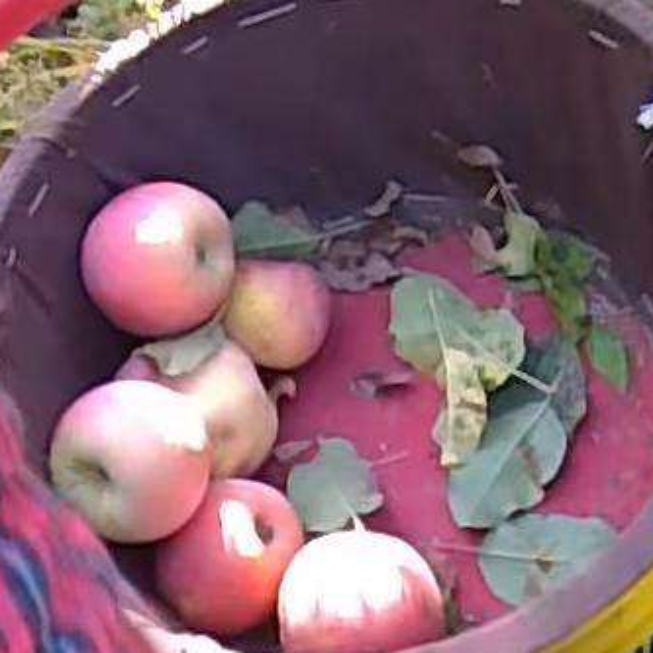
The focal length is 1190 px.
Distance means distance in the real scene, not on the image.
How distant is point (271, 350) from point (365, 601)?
170 mm

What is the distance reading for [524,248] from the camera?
2.321 feet

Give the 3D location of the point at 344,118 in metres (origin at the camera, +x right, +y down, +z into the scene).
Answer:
(0.011, -0.123, 0.697)

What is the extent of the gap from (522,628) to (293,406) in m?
0.30

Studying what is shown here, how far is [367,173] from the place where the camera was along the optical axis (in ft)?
2.38

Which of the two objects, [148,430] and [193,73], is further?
[193,73]

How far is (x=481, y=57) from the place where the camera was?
652 mm

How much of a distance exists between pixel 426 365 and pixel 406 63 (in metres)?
0.17

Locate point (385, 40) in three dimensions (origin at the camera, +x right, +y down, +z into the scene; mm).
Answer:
(33, -162, 660)

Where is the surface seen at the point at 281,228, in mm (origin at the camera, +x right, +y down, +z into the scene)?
(-28, -61, 732)

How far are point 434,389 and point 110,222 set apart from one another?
0.677ft

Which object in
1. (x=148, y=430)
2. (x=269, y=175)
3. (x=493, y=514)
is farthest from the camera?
(x=269, y=175)

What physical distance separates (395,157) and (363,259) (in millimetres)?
70

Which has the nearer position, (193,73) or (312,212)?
(193,73)

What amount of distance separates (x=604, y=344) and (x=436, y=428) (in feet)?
0.36

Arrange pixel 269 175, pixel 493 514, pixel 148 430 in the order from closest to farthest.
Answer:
pixel 148 430
pixel 493 514
pixel 269 175

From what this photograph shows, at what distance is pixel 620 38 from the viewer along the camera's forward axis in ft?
1.89

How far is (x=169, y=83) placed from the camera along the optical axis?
65.7cm

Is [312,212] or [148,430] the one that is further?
[312,212]

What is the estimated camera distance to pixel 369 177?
72.7cm

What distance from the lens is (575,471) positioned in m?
0.64

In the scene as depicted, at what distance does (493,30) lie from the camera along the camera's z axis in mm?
638

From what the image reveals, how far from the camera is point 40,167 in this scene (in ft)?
1.99
